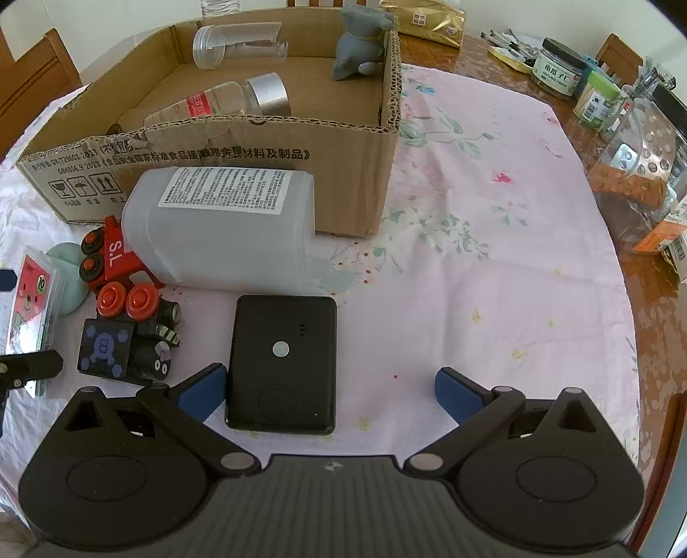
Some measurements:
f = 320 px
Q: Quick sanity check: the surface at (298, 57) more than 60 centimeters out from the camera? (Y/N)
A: N
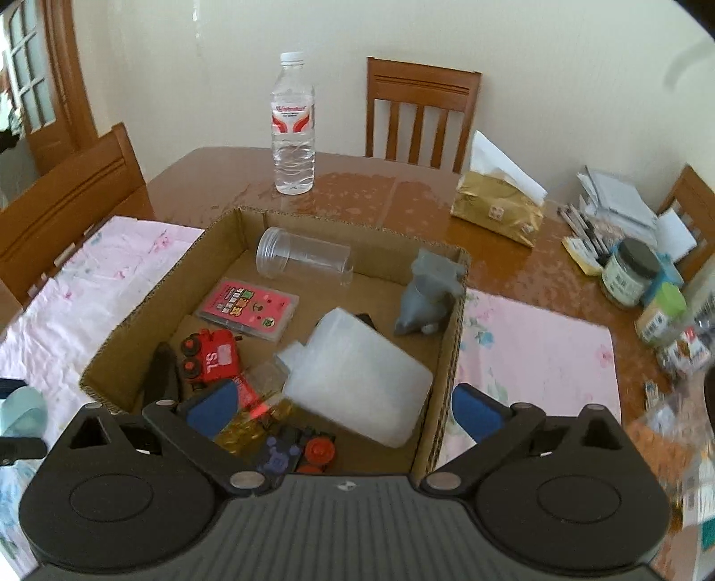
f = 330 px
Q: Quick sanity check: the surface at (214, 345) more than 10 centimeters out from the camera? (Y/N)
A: Y
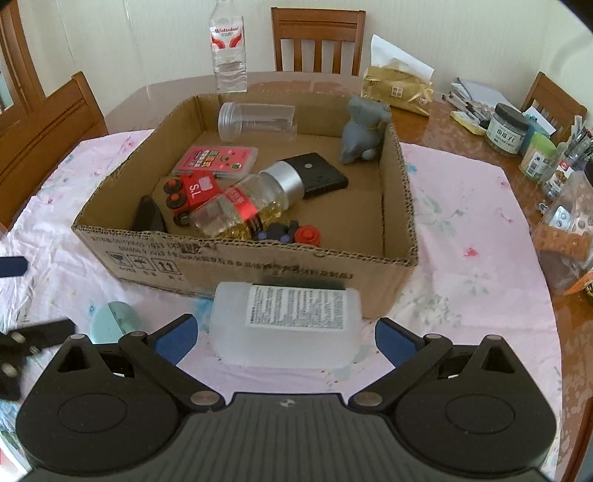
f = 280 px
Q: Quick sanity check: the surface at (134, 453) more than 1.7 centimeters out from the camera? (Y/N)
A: Y
